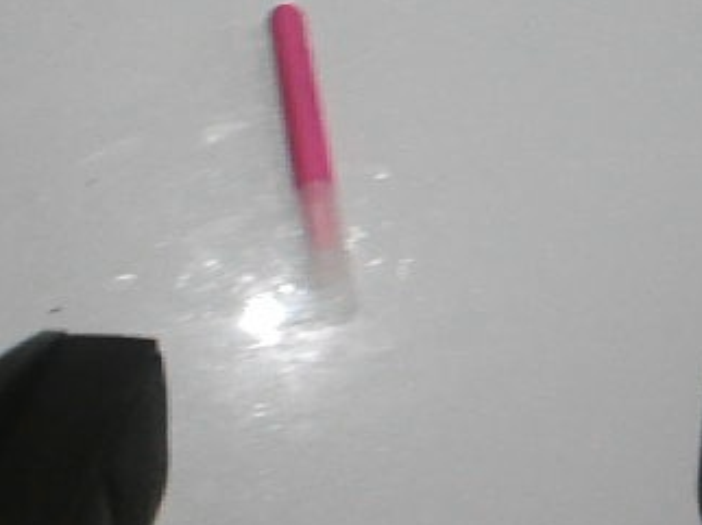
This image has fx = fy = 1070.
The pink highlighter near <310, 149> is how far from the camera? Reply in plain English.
Depth: 394 mm.
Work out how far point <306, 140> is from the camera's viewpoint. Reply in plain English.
Looks like 396 mm.
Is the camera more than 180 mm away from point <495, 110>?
Yes.
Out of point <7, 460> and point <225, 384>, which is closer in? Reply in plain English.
Point <7, 460> is in front.
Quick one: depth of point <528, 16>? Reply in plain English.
It's about 440 mm away.
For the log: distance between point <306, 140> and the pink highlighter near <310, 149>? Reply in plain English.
approx 4 mm
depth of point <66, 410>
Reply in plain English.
Roughly 101 mm from the viewpoint.
